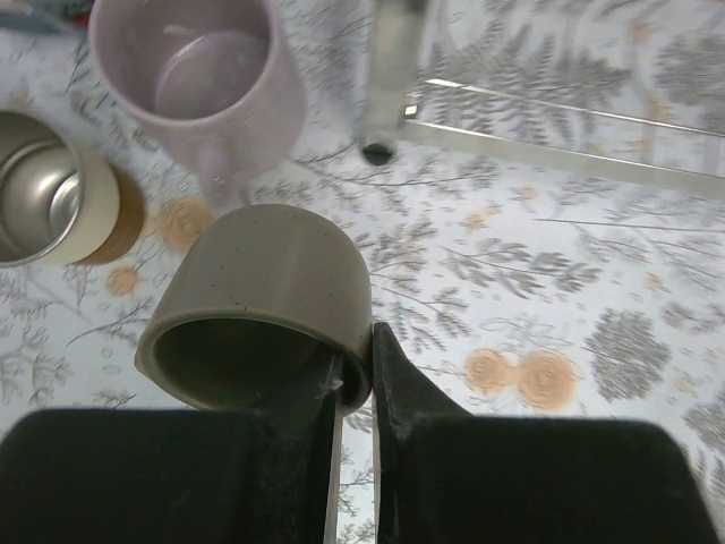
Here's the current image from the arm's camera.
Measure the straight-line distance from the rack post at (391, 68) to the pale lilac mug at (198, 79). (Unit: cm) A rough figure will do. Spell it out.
Seventeen centimetres.

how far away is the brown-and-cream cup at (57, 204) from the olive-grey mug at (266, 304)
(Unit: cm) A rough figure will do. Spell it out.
Twenty-six centimetres.

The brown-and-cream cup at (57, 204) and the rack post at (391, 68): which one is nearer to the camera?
The rack post.

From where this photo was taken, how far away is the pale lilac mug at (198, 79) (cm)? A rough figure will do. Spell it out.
Twenty-nine centimetres.

